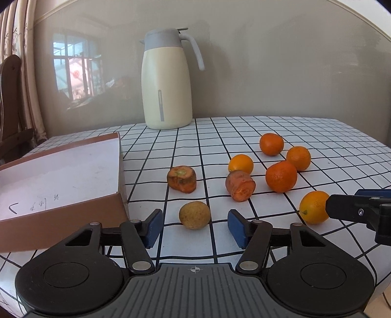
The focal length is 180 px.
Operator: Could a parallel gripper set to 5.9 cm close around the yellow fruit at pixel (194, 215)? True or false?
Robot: true
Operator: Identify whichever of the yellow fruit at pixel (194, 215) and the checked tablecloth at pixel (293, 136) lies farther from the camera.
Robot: The more distant is the checked tablecloth.
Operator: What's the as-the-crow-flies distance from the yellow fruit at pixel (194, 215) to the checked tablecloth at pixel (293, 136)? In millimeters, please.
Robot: approx 337 mm
